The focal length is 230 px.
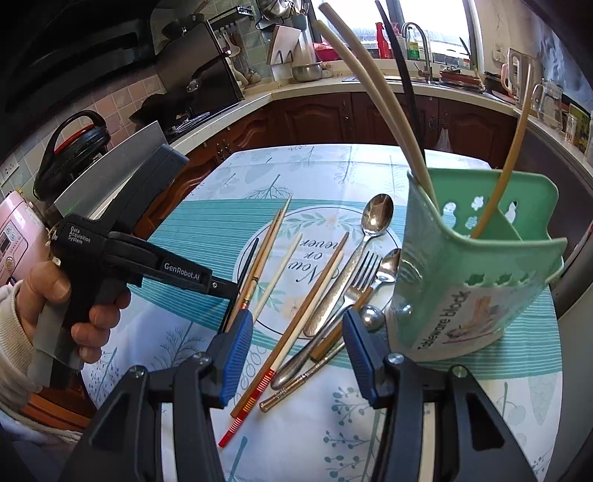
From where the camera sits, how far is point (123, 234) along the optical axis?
4.44 inches

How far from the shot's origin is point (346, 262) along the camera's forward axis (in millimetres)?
262

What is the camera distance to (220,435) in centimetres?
14.5

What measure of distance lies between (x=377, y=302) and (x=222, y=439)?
0.197m

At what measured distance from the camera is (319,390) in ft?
0.558

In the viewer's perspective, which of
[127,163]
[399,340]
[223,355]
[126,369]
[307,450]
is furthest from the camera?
[127,163]

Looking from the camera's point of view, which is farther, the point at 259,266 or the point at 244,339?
the point at 259,266

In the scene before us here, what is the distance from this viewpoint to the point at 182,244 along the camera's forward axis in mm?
346

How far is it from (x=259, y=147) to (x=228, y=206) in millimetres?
591

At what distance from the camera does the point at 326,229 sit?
0.307 meters

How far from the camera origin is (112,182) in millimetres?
377

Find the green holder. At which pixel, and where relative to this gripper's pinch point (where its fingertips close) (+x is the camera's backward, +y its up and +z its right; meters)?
(478, 267), offset (0.060, 0.032, 0.071)

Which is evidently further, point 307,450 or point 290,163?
point 290,163

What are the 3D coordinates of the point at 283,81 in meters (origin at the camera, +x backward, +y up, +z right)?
(-0.968, 0.945, -0.076)

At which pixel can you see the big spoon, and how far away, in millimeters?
[376,219], 275 millimeters

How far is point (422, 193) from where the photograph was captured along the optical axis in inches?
3.36

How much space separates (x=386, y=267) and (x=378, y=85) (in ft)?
0.641

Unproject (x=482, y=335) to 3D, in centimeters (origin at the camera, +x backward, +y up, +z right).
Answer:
(-12.4, -6.2, 14.4)

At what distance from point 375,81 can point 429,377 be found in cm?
11.9
